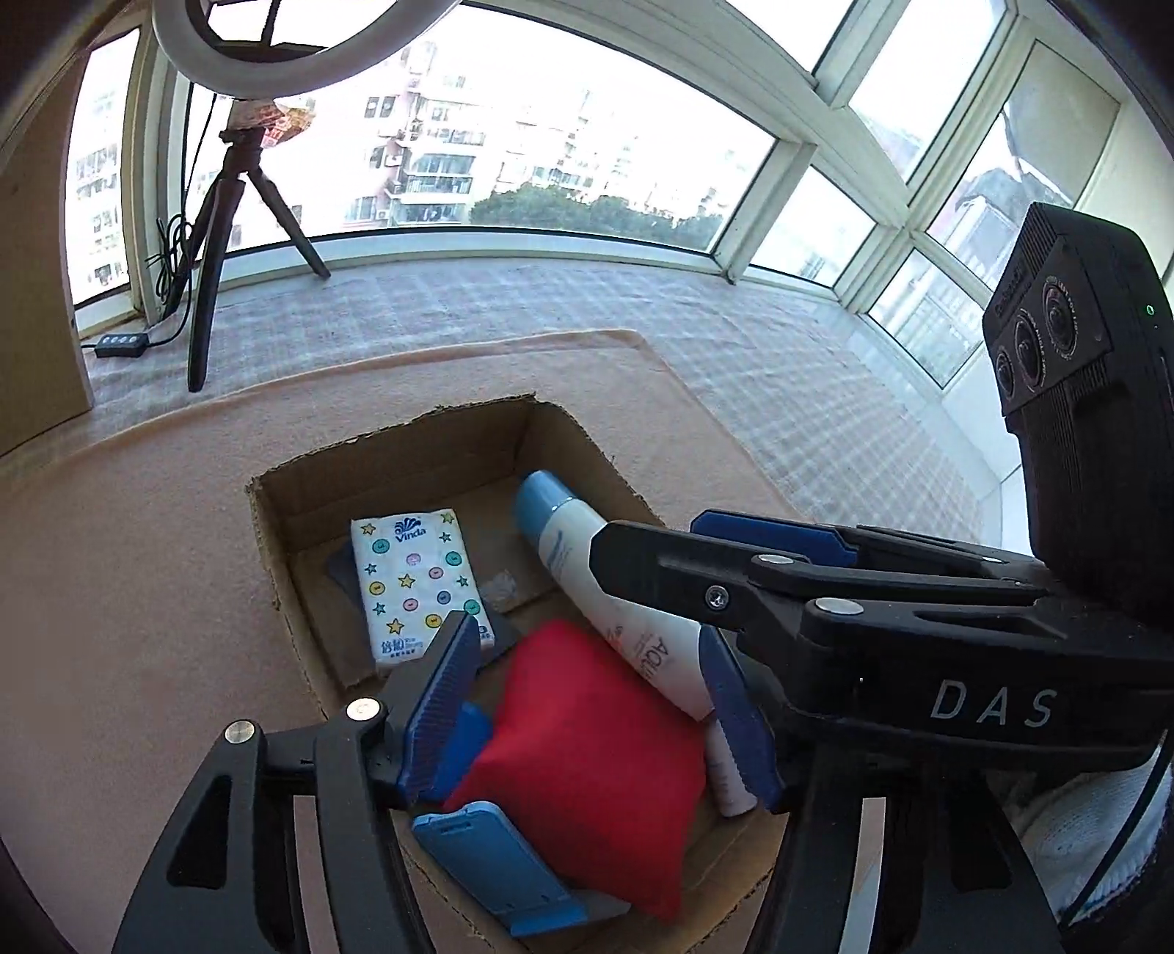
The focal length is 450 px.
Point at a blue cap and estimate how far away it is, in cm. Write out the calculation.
Pixel: (540, 494)
Opposite edges: (519, 528), (558, 478)
Apparent size = √((558 − 519)² + (528 − 478)²) = 63 px
True size ≈ 3.5 cm
Depth = focal length × true size / apparent size = 450 × 3.5 / 63 = 25.0 cm
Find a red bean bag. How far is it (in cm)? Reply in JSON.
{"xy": [593, 763], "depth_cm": 14.6}
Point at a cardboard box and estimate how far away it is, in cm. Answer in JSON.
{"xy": [462, 459], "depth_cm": 25.1}
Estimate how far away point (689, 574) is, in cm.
9.1
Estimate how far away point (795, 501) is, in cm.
39.9
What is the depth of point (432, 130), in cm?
34.7
